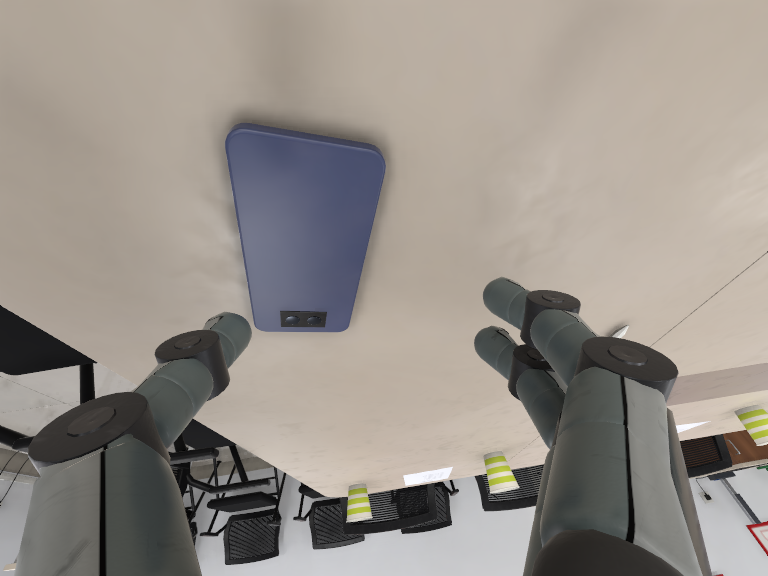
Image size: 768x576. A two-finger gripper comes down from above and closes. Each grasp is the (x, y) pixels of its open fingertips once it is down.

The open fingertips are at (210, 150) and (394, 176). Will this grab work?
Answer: No

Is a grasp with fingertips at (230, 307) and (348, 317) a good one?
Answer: No

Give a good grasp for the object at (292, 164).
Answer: [[229, 250], [374, 260]]

